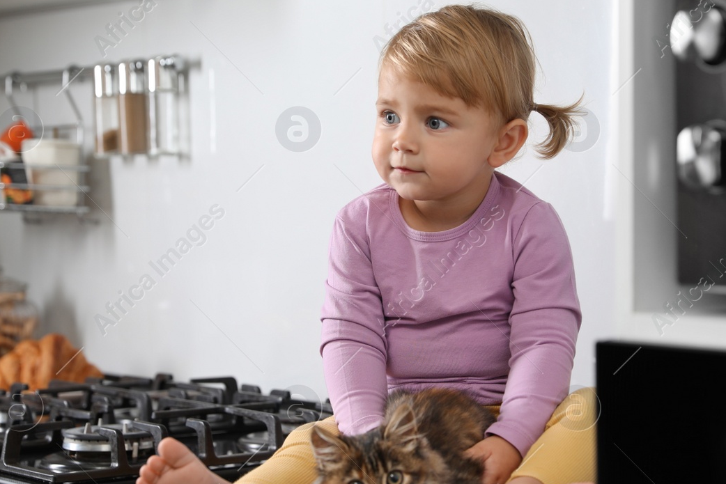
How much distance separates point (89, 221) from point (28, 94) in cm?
31

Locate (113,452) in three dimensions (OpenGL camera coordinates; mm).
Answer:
(-272, -230, -1256)

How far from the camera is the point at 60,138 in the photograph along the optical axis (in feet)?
6.91

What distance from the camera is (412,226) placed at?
1.16 meters

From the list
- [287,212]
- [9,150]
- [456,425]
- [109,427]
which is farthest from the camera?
[9,150]

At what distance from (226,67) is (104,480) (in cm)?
80

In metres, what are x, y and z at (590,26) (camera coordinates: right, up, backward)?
(0.27, 0.25, -1.33)

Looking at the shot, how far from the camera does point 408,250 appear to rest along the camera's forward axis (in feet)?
3.76

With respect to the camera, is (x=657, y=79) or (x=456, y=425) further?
(x=456, y=425)

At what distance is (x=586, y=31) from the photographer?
4.37 ft

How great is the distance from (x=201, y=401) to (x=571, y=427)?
28.0 inches

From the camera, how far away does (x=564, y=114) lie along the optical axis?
121 centimetres

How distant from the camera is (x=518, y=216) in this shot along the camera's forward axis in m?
1.12

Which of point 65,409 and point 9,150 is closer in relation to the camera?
point 65,409

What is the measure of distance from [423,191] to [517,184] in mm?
131

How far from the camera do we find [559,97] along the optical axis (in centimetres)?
136

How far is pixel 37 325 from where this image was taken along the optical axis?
216cm

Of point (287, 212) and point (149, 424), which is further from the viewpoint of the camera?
point (287, 212)

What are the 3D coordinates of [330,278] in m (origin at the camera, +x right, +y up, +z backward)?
(-0.03, -0.04, -1.17)

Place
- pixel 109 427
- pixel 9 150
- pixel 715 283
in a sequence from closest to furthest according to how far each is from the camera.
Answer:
pixel 715 283 < pixel 109 427 < pixel 9 150

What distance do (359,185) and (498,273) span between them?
0.53 m

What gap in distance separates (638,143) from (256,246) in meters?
1.11

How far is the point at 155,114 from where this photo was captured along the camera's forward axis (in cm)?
191
